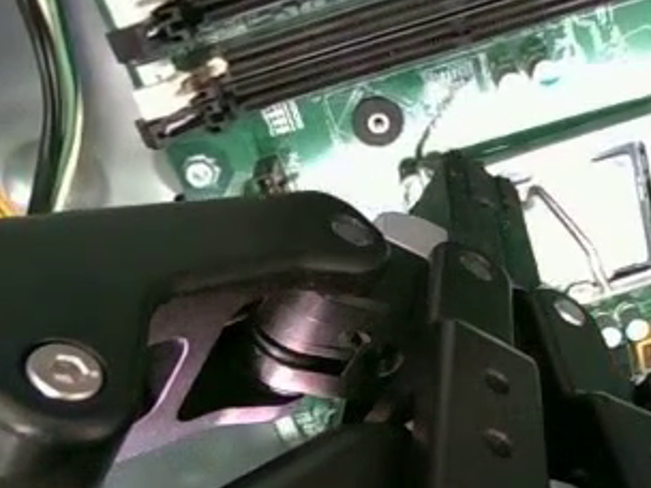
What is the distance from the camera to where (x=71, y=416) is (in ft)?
0.23

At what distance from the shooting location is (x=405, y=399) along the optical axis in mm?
96

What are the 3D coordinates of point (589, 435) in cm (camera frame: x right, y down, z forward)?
(3.1, 2.2, 9.5)

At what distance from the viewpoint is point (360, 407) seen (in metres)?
0.11

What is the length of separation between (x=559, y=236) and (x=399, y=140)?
0.05m

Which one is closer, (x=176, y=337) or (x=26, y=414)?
(x=26, y=414)

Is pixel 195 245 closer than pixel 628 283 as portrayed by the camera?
Yes

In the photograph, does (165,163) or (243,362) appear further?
(165,163)

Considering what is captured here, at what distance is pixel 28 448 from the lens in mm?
68

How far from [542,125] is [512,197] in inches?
1.81

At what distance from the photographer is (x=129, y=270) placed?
0.09 metres

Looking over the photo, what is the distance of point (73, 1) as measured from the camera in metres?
0.19

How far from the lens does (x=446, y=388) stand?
0.284 ft

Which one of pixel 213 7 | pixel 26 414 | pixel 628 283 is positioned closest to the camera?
pixel 26 414

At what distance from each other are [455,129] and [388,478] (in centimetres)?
12.7

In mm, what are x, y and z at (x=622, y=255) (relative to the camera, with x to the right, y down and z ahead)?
(73, 3, 204)

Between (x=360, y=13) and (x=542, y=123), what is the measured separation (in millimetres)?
50

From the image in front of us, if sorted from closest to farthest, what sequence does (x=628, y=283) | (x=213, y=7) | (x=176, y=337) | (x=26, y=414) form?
1. (x=26, y=414)
2. (x=176, y=337)
3. (x=213, y=7)
4. (x=628, y=283)

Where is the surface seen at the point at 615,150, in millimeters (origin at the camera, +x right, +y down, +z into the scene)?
(67, -22, 191)

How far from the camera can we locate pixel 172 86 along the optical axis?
0.577 ft

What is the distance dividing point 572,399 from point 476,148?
10.4 cm

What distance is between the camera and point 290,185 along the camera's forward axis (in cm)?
20.4

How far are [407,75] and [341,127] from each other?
0.063 feet
